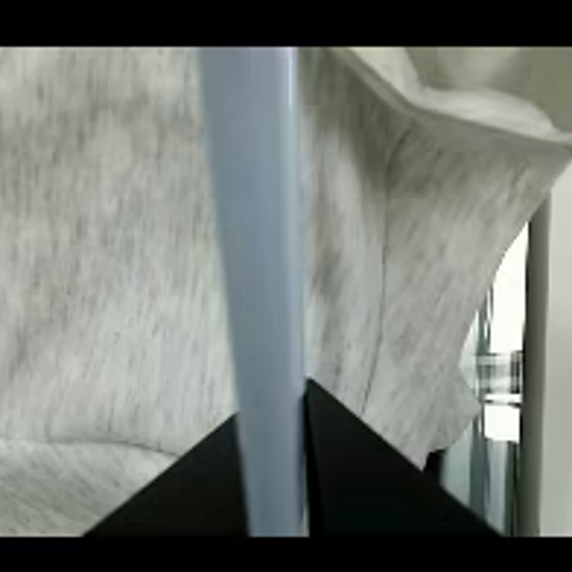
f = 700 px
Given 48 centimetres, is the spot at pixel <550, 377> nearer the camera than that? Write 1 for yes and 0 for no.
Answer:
1
